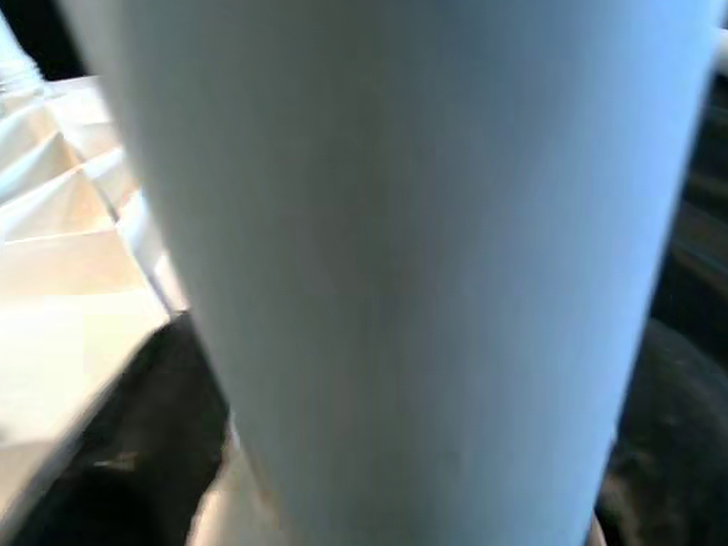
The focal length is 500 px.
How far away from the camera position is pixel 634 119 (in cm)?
4.8

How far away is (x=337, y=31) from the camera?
0.038m

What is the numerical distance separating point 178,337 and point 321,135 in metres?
0.041

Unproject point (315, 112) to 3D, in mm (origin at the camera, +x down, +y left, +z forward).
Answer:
(-13, 4, 41)

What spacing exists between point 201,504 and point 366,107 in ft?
0.209

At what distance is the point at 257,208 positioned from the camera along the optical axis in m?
0.048

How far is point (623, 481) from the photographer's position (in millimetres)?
64

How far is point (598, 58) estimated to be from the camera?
0.042 metres

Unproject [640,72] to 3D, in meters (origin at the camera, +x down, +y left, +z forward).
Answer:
(-0.019, -0.026, 0.047)

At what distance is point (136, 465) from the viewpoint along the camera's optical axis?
2.33 inches

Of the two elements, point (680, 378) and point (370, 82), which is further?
point (680, 378)

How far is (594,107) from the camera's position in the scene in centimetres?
4.3

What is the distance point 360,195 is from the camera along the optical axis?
0.145 feet

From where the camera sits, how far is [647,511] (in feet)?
0.201

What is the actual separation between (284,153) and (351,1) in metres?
0.013

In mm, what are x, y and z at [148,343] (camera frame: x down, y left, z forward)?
(10, 31, 72)

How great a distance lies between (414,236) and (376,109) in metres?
0.012

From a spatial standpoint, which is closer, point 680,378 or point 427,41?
point 427,41

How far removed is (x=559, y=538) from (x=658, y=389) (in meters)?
0.022

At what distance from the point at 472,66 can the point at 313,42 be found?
0.013 meters

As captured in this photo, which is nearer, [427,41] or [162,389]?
[427,41]
